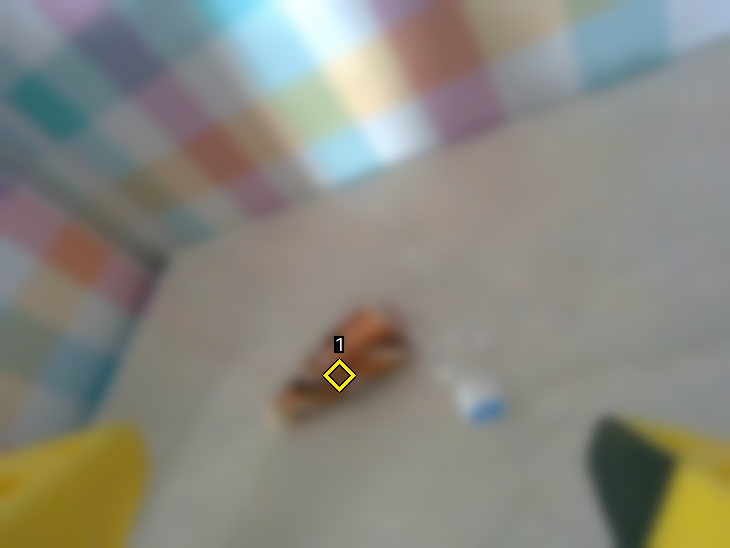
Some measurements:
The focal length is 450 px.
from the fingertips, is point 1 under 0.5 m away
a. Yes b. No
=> a
